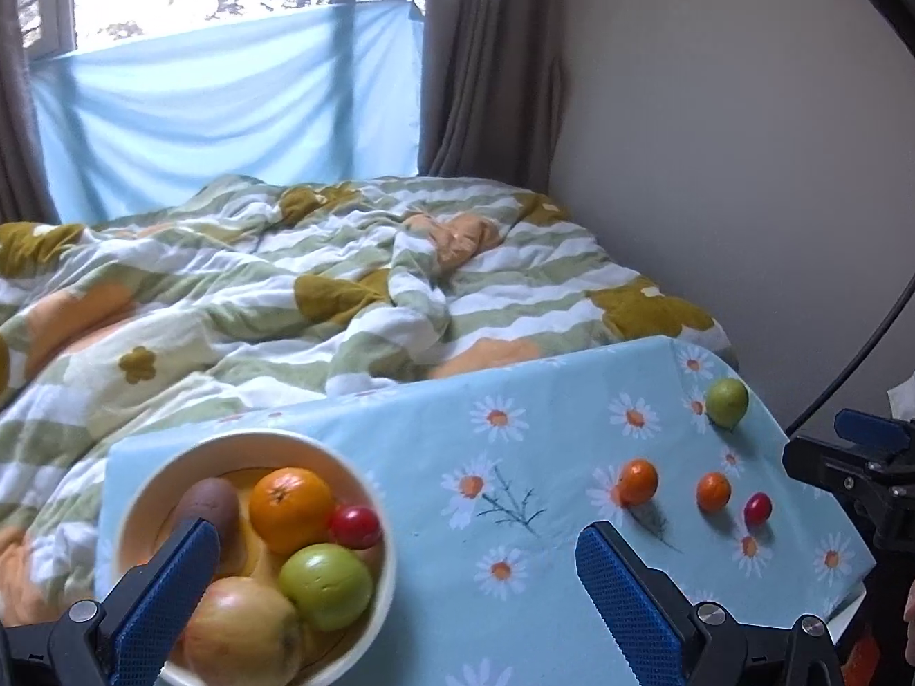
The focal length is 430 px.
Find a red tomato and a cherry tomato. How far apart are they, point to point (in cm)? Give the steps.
Red tomato: pixel (757, 510), depth ≈ 28.6 cm
Cherry tomato: pixel (356, 527), depth ≈ 25.4 cm
Offset in the image plane ≈ 36.5 cm
Depth offset = 28.6 - 25.4 = 3.2 cm
Total distance = sqrt(offset in the image plane^2 + depth offset^2) = sqrt(36.5^2 + 3.2^2) = 36.6 cm
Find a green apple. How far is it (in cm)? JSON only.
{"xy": [325, 586], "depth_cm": 21.8}
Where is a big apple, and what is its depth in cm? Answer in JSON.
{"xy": [241, 637], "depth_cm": 17.7}
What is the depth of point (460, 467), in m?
0.341
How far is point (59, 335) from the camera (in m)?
0.597
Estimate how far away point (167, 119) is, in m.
1.000
